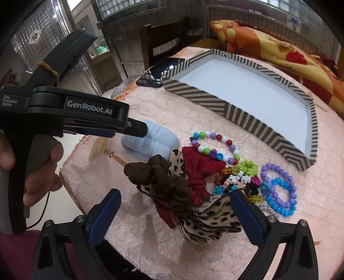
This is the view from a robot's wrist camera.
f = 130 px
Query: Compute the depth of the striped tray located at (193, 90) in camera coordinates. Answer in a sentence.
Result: The z-distance from the camera to the striped tray located at (193, 90) is 8.3 in.
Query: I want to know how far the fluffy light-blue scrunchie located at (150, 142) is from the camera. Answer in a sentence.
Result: The camera is separated from the fluffy light-blue scrunchie located at (150, 142) by 6.7 in.
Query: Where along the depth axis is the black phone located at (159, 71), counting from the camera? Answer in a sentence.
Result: The black phone located at (159, 71) lies at roughly 11.9 in from the camera.
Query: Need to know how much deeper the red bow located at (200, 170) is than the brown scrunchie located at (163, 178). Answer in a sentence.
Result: From the camera, the red bow located at (200, 170) is more distant than the brown scrunchie located at (163, 178) by 2.2 in.
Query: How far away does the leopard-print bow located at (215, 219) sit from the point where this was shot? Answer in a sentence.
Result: The camera sees the leopard-print bow located at (215, 219) at a depth of 4.6 in.
